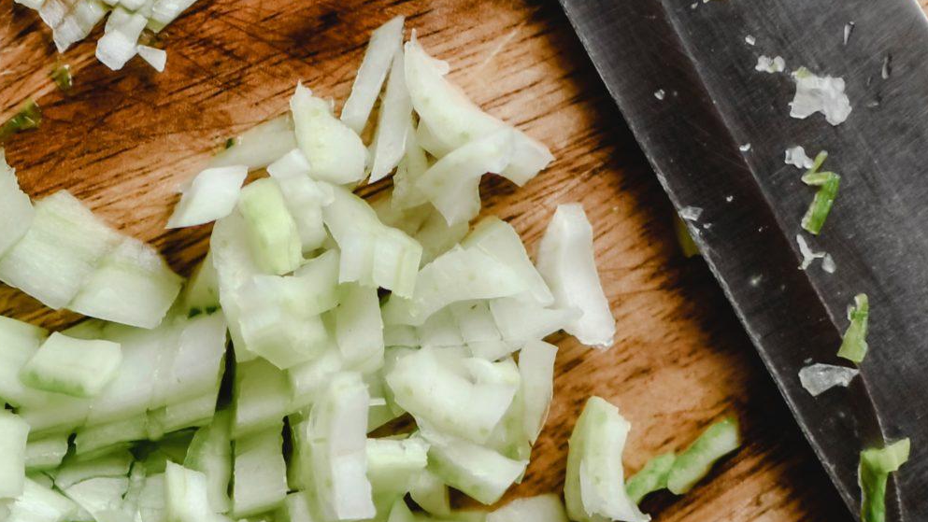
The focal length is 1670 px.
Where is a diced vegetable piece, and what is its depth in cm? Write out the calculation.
Position in the image: (337, 451)
Endpoints: (337, 374), (337, 520)
Size in the image = 520 - 374 = 146 px
Actual size: about 2.2 cm
Depth = focal length * actual size / size in the image = 1670 * 2.2 / 146 = 25.2 cm
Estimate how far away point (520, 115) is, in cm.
26.7
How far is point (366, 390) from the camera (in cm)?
26.1
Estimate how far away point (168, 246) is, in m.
0.267
